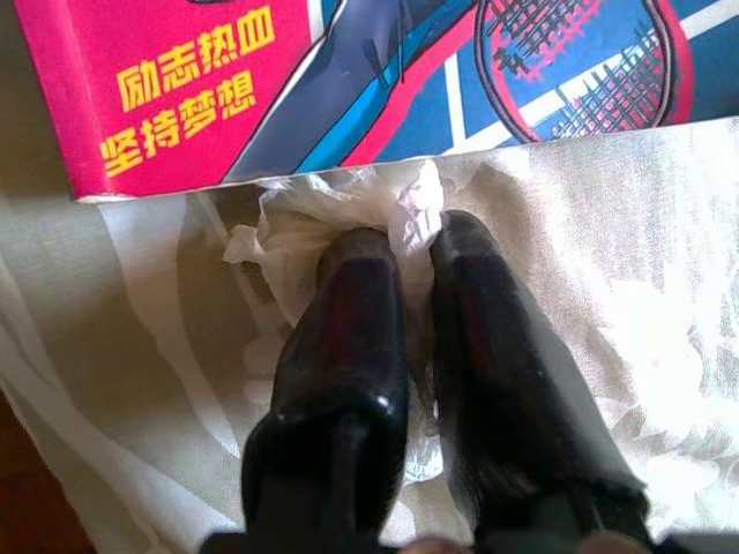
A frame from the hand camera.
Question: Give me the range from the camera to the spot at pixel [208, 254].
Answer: 10 centimetres.

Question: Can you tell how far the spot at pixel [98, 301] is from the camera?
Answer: 9 centimetres.

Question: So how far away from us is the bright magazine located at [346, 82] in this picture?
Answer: 8 centimetres.

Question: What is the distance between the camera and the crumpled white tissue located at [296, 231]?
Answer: 9 centimetres.

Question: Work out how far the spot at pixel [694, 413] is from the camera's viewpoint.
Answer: 13 centimetres.

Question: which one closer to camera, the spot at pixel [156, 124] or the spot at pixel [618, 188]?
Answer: The spot at pixel [156, 124].

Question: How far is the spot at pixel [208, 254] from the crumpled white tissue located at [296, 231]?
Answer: 2 centimetres.

